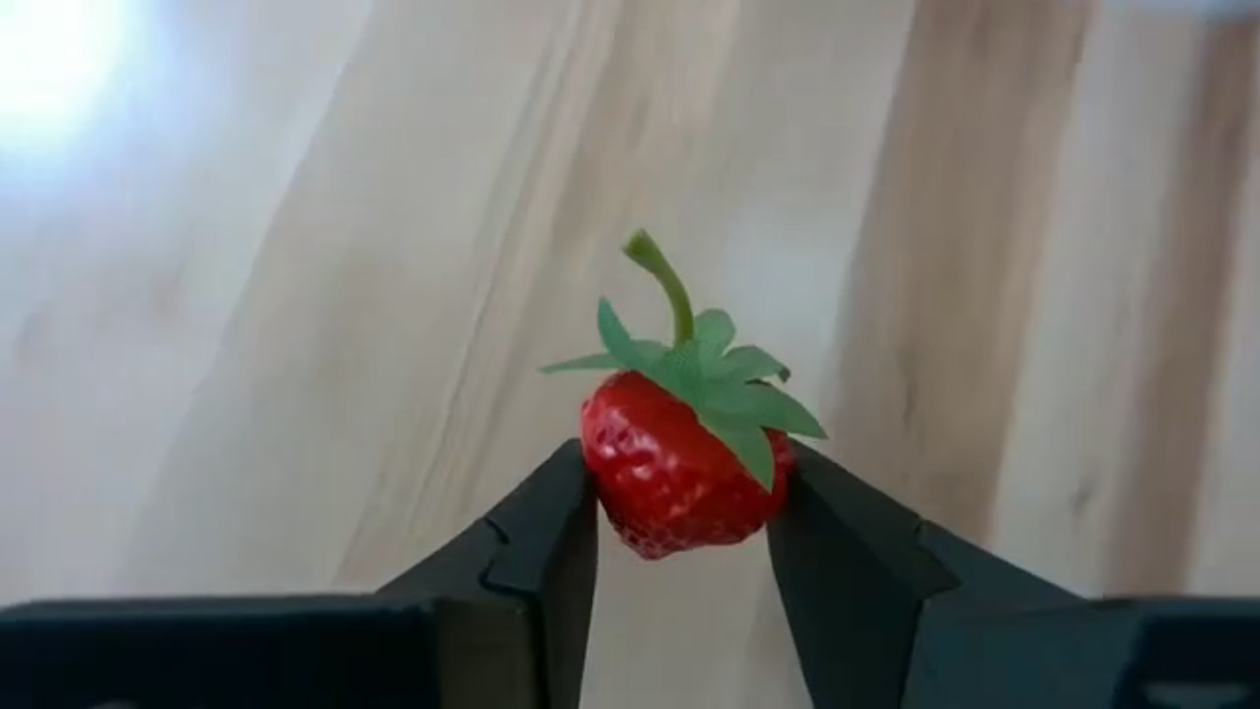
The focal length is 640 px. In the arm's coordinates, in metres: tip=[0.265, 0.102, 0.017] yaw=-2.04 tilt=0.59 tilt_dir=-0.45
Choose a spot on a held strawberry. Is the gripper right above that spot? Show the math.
Held strawberry: at (686, 444)
Spot straight below the gripper: (693, 472)
Gap right in the image: about -0.003 m
Gap up in the image: about 0.002 m
Image right, in the arm's axes = (cos(yaw), sin(yaw)) = (cos(-2.04), sin(-2.04)) = (-0.452, -0.892)
Image up, in the arm's axes = (-sin(yaw), cos(yaw)) = (0.892, -0.452)
Move = gap right * image right + gap up * image up = -0.003 * (-0.452, -0.892) + 0.002 * (0.892, -0.452) = (0.003, 0.002) m
Goal = tip + move = (0.265, 0.102) + (0.003, 0.002) = (0.268, 0.104) m
Length of the move = sqrt(0.003^2 + 0.002^2) = 0.004 m
Lined up (within 0.02 m)? 0.004 < 0.02, so yes
